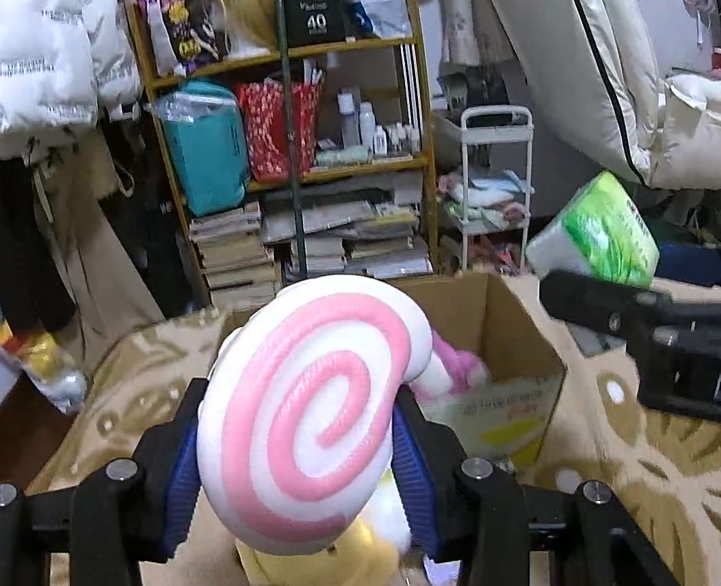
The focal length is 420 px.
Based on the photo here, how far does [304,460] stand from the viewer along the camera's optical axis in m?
0.095

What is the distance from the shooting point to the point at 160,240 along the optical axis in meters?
1.083

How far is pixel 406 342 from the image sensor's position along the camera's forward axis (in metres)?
0.116

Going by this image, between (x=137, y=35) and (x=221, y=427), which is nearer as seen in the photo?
(x=221, y=427)

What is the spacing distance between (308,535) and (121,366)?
50.6 centimetres

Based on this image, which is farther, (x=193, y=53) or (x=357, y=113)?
(x=357, y=113)

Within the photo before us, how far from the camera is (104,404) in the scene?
0.427 meters

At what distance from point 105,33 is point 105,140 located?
0.337 m

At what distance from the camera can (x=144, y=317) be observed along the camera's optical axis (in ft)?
3.407

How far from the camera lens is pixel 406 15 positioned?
87.4 cm

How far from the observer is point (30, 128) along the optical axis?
0.504m

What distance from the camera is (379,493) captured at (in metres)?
0.270

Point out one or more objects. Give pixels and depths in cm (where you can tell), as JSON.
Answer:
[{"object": "cluttered shelf", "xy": [304, 143], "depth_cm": 99.5}, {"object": "open cardboard box", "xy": [516, 381]}, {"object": "pink-and-white swirl roll plush", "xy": [304, 416], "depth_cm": 9.8}, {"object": "folded mattress", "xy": [563, 20], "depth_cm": 68.1}, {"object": "white cart", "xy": [495, 177], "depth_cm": 109.3}, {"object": "pink plush", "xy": [453, 372], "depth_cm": 33.7}]

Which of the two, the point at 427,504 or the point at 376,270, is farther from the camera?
the point at 376,270

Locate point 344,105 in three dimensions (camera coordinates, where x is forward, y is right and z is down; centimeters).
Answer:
(103.5, -3.0, -49.4)

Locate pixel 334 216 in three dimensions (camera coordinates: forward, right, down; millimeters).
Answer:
(1133, -69, -209)

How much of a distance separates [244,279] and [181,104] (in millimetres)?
508

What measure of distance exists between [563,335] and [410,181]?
2.610ft
